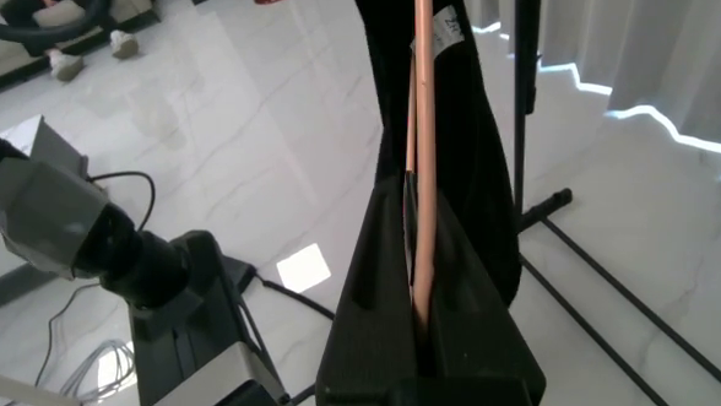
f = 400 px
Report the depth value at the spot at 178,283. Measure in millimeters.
519 mm.

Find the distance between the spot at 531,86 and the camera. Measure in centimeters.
82.8 cm.

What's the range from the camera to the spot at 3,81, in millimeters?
3489 mm.

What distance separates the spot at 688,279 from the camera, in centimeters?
98.9 cm.

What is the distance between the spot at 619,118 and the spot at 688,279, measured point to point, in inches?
23.8 in.

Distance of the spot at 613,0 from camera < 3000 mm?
Yes.

